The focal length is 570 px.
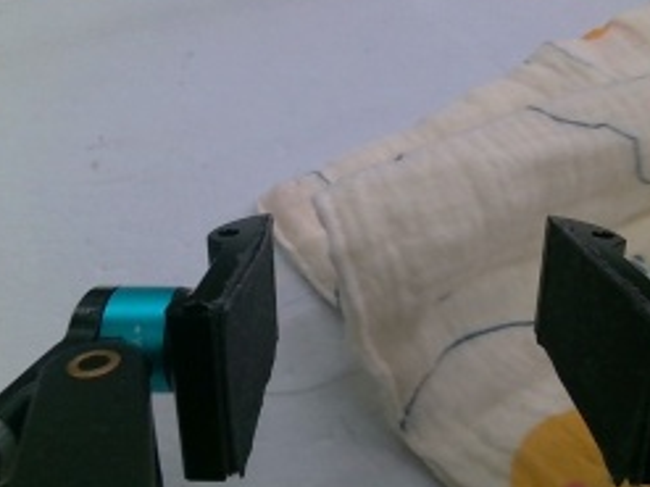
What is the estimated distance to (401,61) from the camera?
21.6 centimetres

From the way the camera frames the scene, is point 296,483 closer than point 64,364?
No

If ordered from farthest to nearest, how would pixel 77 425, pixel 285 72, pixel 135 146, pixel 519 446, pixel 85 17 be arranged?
1. pixel 85 17
2. pixel 285 72
3. pixel 135 146
4. pixel 519 446
5. pixel 77 425

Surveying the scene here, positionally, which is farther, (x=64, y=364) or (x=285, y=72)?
(x=285, y=72)

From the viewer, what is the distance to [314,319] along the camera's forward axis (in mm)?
144

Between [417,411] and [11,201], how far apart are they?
0.129 metres

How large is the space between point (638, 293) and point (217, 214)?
11.7cm

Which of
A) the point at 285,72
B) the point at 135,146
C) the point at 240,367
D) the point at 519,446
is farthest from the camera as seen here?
the point at 285,72

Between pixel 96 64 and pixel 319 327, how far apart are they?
137 millimetres

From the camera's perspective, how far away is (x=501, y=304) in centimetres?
12.9

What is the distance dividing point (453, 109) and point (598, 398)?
0.431 feet

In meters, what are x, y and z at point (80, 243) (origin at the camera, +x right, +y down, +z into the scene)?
(-0.066, 0.000, 0.158)

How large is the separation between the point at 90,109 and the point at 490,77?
14.3cm

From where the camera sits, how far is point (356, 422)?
12.7 cm

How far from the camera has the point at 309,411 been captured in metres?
0.129

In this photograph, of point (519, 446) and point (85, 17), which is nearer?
point (519, 446)

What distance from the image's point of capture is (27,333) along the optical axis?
5.53 inches

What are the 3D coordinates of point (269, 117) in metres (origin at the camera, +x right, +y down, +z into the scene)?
(-0.018, -0.043, 0.193)

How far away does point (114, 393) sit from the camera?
64 mm

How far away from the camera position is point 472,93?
20.0cm

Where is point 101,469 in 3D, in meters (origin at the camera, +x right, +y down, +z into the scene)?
(-0.020, 0.021, 0.053)

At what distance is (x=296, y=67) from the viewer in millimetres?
212

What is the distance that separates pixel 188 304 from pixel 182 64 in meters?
0.158
